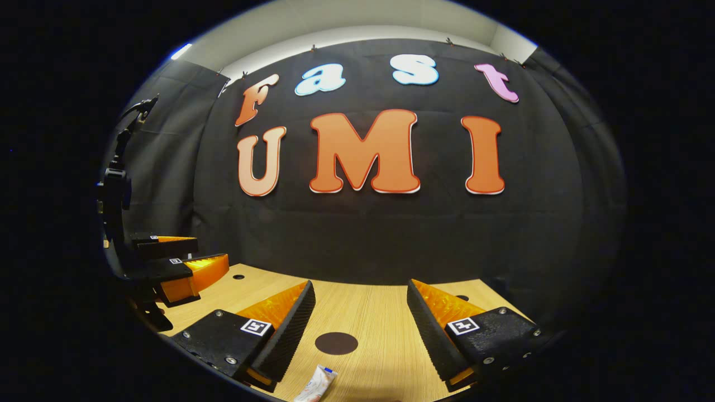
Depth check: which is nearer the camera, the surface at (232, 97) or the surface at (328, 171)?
The surface at (328, 171)

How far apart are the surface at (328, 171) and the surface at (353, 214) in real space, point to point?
7.1 inches

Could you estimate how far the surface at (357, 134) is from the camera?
21.0 inches

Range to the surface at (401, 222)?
21.4 inches

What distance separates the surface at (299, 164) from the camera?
23.3 inches

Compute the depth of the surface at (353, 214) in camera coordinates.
22.4 inches

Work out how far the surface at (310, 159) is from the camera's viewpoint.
22.9 inches

